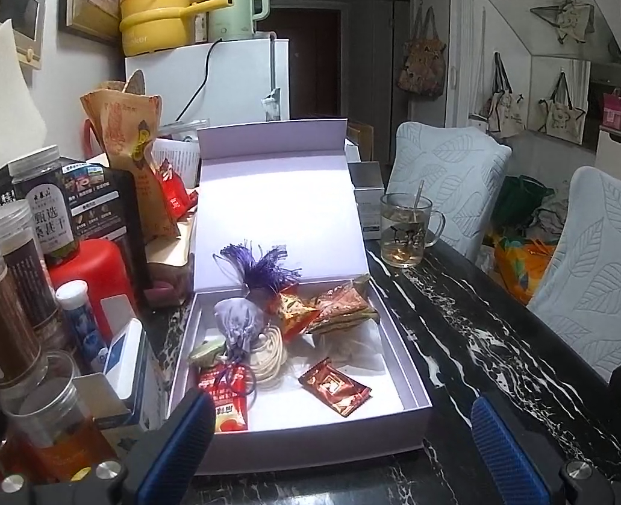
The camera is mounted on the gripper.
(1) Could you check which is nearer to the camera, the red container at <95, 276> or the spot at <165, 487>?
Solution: The spot at <165, 487> sits closer.
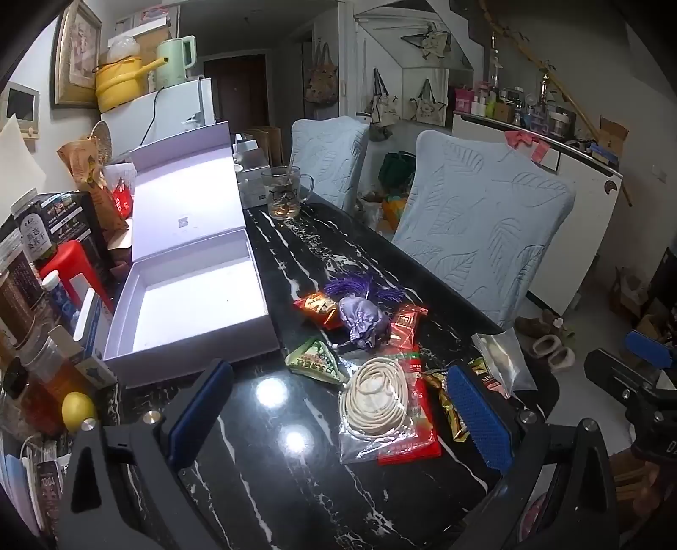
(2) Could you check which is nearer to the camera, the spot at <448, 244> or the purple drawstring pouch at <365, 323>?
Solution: The purple drawstring pouch at <365, 323> sits closer.
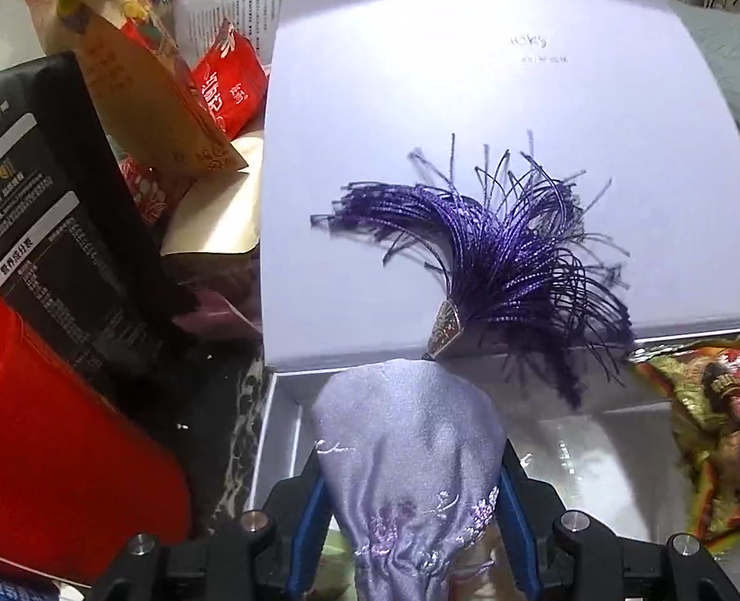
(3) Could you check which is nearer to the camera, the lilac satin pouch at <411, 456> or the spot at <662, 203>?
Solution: The lilac satin pouch at <411, 456> sits closer.
